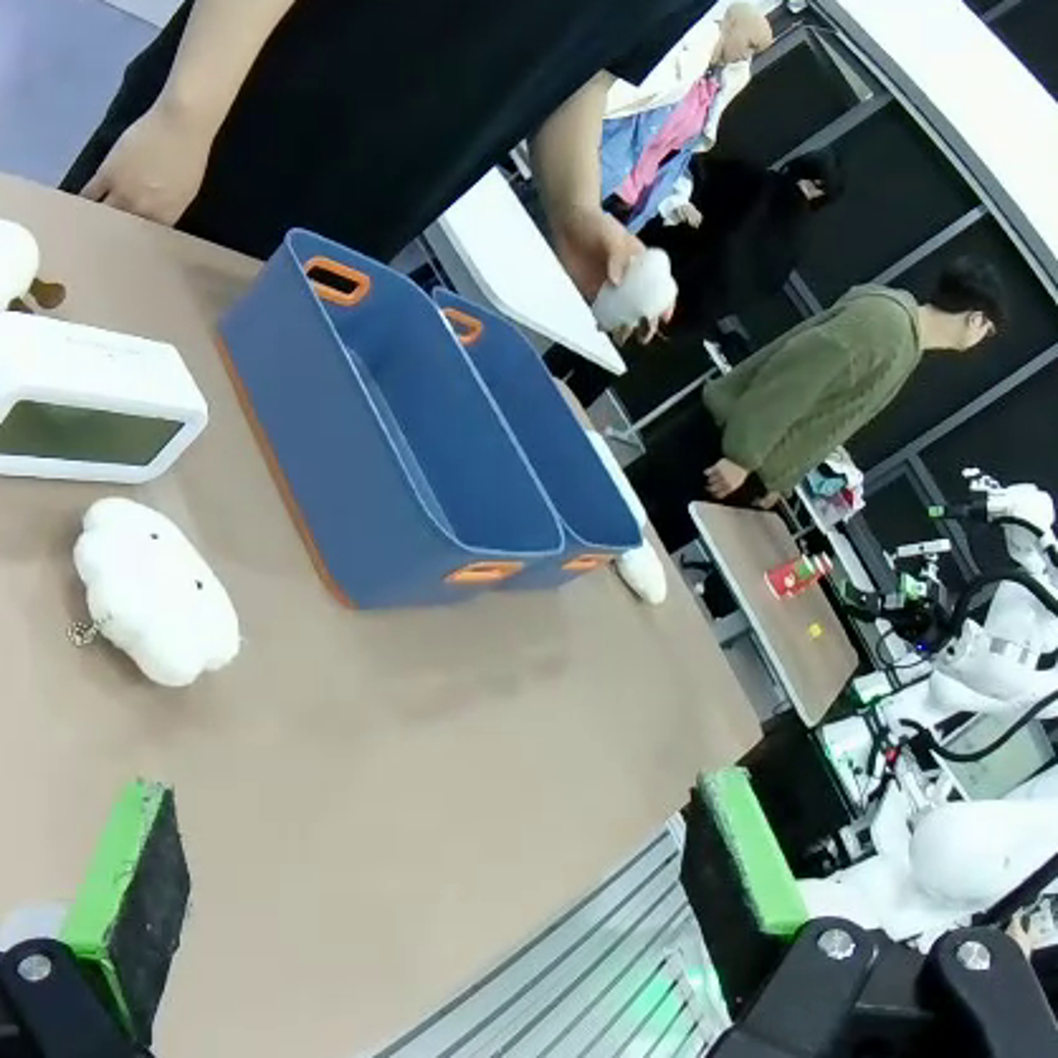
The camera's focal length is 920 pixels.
- Roughly how far is the clock at (49, 398) from the plush toy at (155, 601) in the actual scene?
- Around 10.7 cm
- what length is the plush toy at (155, 601)
- Around 9.5 cm
